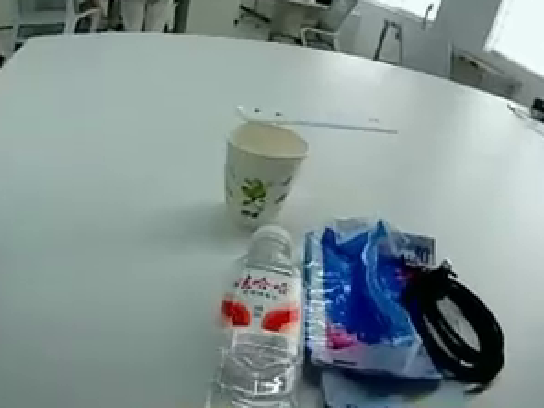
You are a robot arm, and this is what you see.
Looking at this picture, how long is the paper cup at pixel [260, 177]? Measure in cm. 9.3 centimeters
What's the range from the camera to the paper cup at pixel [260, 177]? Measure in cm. 31.7 centimeters
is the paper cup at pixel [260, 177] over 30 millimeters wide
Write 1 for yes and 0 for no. 1
